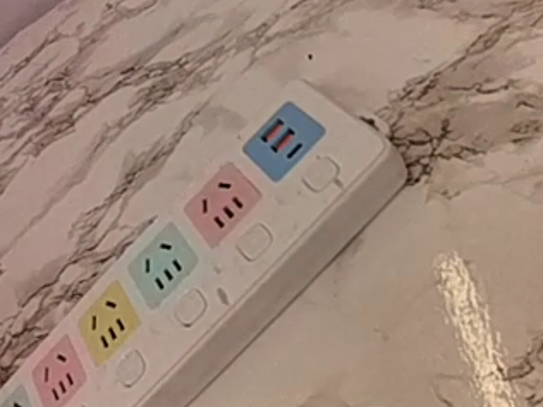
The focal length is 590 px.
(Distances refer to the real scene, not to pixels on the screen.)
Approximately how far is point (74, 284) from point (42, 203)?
9.2cm

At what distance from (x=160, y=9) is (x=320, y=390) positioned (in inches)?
13.54

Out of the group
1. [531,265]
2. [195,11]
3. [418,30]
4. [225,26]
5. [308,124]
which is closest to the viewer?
[531,265]

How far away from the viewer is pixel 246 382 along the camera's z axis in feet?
0.875

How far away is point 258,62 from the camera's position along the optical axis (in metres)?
0.367

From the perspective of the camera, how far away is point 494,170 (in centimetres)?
25.0

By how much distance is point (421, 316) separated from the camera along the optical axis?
0.780 feet

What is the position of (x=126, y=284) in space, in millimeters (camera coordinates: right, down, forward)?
(-73, 41, 292)

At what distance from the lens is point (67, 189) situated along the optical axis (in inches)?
16.19

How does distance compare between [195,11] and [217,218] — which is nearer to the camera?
[217,218]

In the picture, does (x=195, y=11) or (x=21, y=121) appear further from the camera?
(x=21, y=121)

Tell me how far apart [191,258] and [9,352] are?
0.592 ft

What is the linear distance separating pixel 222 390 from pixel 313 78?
0.586ft

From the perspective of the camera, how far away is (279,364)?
0.860ft

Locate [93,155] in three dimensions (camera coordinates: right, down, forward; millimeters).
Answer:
(-128, -33, 414)

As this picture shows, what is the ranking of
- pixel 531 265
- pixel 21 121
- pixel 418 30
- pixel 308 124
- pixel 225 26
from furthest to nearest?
1. pixel 21 121
2. pixel 225 26
3. pixel 418 30
4. pixel 308 124
5. pixel 531 265

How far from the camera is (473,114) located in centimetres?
26.9

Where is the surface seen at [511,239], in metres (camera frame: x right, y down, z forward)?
(0.099, 0.016, 0.232)

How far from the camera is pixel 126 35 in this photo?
0.474 m

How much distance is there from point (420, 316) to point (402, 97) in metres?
0.118

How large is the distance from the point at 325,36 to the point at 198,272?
165 millimetres

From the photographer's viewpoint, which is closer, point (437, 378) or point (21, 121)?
point (437, 378)

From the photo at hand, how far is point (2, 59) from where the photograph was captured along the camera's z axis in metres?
0.604
